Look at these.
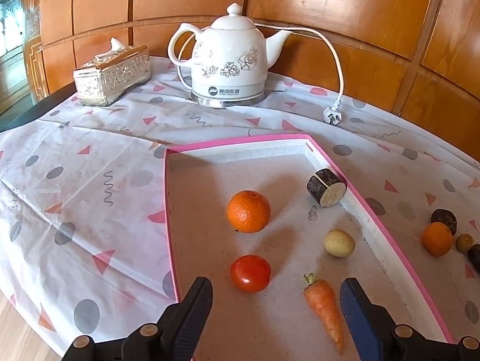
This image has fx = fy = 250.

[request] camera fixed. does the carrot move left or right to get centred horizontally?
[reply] left
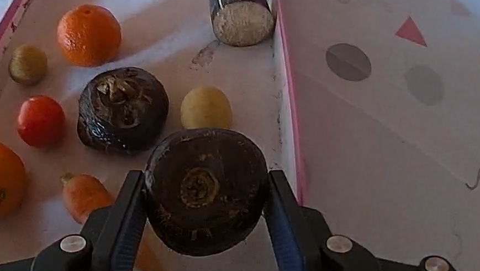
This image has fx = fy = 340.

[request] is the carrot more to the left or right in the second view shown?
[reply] left
